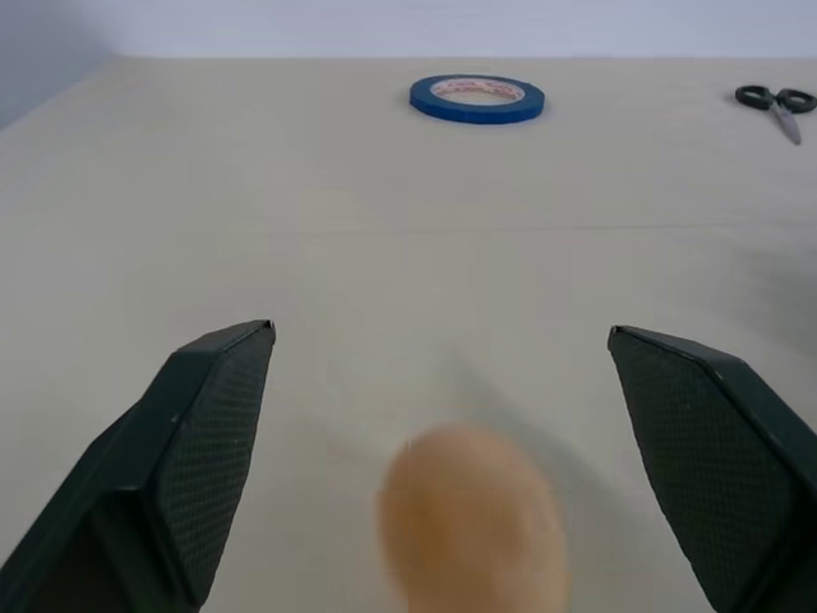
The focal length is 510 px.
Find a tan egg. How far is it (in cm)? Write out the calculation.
Location: (472, 533)
Edges: (378, 519), (559, 519)
Size in pixels = 559 − 378 = 181 px
Actual size ≈ 4.0 cm
Depth = focal length × actual size / size in pixels = 510 × 4.0 / 181 = 11.3 cm
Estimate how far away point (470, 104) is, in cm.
41.8
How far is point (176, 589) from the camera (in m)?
0.062
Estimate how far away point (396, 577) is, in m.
0.102
